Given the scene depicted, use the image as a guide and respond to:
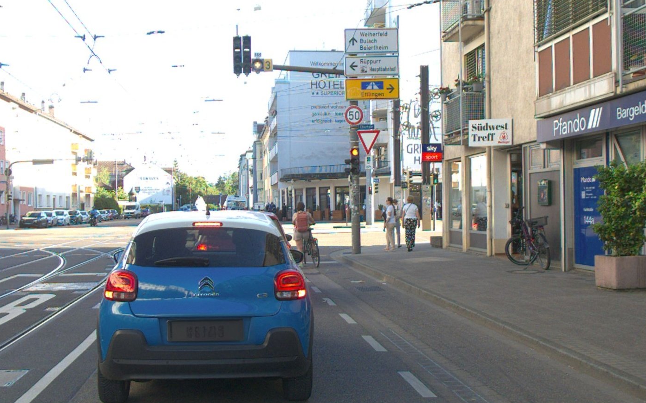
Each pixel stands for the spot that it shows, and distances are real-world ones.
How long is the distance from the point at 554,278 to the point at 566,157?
104 inches

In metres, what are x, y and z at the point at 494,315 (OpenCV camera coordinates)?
(2.22, 1.41, 9.84)

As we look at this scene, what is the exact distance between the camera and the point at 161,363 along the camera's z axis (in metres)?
5.38

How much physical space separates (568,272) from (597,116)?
10.2ft

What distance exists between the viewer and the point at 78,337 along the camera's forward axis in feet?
28.8

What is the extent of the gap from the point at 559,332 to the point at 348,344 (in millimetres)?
2331

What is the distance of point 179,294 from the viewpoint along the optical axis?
5537 millimetres

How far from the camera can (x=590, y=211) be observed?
1440cm

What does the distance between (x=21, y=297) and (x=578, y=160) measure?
10659 mm

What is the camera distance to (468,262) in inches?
698

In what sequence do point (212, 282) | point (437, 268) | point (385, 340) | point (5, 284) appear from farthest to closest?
point (437, 268) → point (5, 284) → point (385, 340) → point (212, 282)

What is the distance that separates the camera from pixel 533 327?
29.1ft

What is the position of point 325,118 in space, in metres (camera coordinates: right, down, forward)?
(0.19, -7.81, 74.46)

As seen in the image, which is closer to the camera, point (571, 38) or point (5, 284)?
point (571, 38)

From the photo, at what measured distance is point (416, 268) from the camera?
55.3 feet

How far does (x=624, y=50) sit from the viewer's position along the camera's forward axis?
11.9 metres

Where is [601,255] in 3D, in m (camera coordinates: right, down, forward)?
(4.39, 0.82, 12.07)

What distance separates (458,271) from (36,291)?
8.29 metres

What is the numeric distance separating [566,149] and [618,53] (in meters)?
3.30

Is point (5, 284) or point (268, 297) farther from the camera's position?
point (5, 284)

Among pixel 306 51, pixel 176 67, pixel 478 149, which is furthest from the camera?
pixel 306 51

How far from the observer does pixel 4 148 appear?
7195cm

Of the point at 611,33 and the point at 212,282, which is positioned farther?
the point at 611,33
